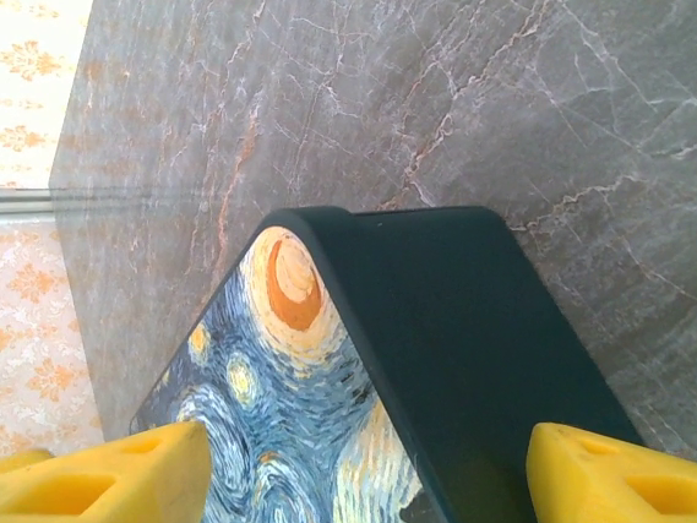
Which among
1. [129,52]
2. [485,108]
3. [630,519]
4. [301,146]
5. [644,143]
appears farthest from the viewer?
[129,52]

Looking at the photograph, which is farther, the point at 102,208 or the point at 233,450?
the point at 102,208

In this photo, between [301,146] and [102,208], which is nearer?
[301,146]

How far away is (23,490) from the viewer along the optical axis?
68 millimetres

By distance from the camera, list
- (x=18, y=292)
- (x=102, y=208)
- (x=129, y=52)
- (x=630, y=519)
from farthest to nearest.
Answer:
(x=18, y=292) > (x=102, y=208) > (x=129, y=52) > (x=630, y=519)

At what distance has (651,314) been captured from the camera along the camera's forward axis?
0.387ft

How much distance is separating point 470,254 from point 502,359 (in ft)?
0.097

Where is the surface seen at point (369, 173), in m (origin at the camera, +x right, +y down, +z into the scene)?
(0.008, -0.035, 0.190)

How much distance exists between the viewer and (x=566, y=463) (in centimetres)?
7.6

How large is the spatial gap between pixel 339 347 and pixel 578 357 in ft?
0.235

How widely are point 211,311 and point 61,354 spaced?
0.669 m

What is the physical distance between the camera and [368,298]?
0.094 metres

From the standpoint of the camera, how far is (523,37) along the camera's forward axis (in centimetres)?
13.6

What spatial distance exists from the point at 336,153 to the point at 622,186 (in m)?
0.116

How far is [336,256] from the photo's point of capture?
9.6 centimetres

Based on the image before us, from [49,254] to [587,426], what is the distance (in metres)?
0.788

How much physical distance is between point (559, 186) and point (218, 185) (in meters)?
0.210

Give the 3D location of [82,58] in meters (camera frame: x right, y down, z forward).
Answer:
(-0.262, -0.201, 0.481)

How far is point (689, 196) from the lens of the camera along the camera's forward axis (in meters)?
0.109

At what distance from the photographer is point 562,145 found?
13.0cm

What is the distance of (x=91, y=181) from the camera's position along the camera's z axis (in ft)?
1.663

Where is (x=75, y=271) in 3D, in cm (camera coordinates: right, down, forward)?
(-34.3, 1.2, 61.2)
